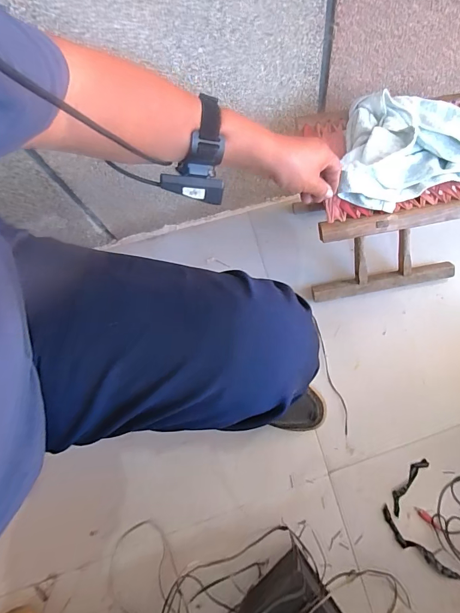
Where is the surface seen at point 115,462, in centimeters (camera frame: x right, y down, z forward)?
(-18.8, 26.5, 77.0)

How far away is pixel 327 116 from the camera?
0.573 meters

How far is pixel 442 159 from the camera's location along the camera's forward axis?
0.496m

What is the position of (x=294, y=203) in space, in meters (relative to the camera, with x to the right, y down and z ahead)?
(0.170, -0.266, 0.859)

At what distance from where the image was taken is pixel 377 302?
0.769 meters

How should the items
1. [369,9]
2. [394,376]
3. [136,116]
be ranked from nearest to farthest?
[136,116]
[369,9]
[394,376]

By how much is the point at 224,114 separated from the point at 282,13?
0.774 feet

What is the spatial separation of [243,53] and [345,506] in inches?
30.28

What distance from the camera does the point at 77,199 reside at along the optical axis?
2.462ft

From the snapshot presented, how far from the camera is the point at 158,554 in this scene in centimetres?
71.6

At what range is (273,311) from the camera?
304mm

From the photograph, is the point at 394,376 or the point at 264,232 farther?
the point at 264,232

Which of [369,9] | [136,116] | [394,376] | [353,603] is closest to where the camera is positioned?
[136,116]

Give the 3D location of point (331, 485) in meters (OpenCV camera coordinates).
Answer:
(0.197, 0.305, 0.695)

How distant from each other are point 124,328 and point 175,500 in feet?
1.713

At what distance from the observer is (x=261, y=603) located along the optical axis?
0.635 m

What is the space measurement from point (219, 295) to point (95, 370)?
12.4 cm

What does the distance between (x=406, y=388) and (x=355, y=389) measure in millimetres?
99

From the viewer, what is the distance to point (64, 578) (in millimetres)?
729

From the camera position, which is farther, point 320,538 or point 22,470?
point 320,538

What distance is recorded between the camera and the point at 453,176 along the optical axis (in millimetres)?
487

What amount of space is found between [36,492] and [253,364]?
64.0 cm

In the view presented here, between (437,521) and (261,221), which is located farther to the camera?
(261,221)
